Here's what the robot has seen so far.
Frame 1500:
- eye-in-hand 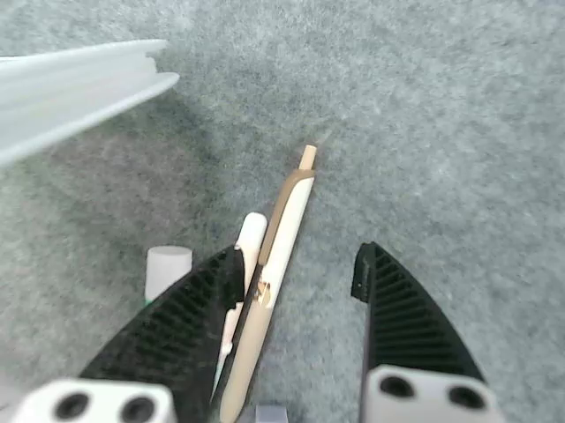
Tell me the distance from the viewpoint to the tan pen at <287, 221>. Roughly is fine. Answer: 18 centimetres
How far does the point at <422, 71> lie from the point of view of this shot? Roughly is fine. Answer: 18 centimetres
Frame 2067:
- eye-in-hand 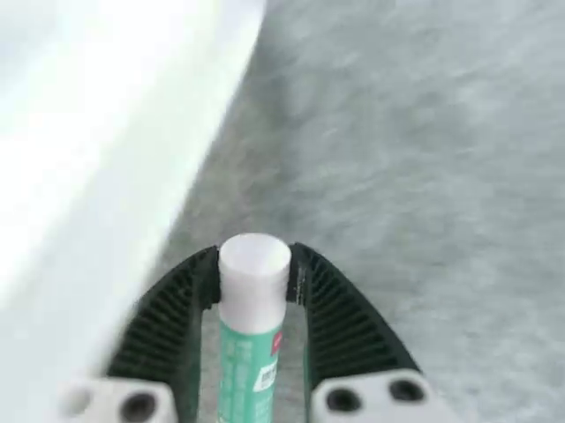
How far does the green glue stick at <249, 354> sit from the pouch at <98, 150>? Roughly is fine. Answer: 9 centimetres
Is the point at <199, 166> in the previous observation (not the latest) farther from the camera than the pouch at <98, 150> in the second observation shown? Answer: yes
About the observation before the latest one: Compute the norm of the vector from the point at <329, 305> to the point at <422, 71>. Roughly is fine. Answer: 12 centimetres
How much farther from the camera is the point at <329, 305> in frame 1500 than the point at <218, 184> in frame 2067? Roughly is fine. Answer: 5 centimetres
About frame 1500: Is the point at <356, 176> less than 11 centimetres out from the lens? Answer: no
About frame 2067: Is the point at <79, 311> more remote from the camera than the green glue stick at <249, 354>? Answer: yes
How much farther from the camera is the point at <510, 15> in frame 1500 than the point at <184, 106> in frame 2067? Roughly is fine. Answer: 5 centimetres
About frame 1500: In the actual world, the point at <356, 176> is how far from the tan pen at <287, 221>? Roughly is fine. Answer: 4 centimetres
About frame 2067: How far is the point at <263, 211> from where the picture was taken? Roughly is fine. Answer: 14 centimetres
